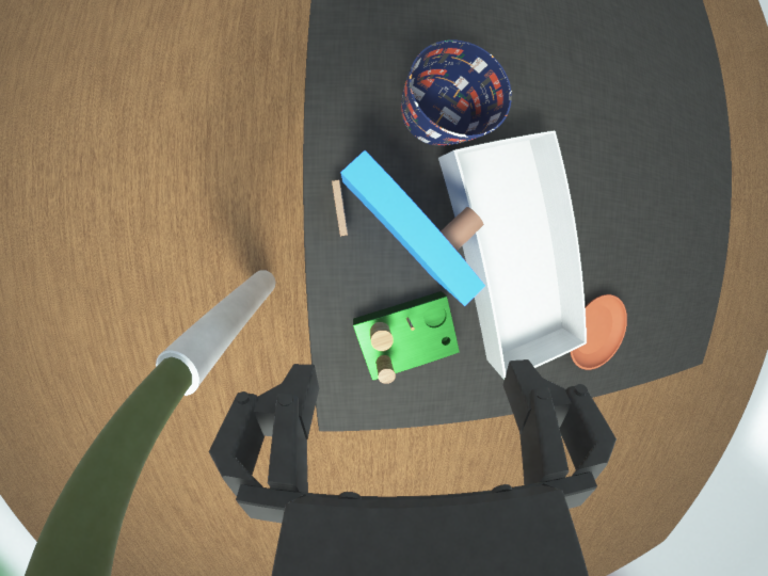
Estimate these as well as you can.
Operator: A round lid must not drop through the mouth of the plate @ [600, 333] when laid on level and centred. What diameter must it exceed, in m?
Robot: Approx. 0.151 m
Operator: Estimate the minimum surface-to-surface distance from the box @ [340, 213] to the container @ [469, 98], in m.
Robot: Approx. 0.122 m
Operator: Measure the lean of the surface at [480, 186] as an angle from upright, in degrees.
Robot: Approx. 90°
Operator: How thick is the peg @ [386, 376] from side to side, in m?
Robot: Approx. 0.025 m
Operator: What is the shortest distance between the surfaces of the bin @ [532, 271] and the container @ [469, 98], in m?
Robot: Approx. 0.008 m
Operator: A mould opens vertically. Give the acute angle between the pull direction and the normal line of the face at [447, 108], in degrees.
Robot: Approx. 0°
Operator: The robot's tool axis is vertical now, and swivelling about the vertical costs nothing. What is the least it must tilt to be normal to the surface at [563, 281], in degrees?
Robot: Approx. 90°
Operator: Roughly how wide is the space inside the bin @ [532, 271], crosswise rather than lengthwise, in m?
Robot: Approx. 0.159 m
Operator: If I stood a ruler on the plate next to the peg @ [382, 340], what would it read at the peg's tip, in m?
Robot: Approx. 0.034 m
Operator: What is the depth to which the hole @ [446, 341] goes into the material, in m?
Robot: Approx. 0.015 m
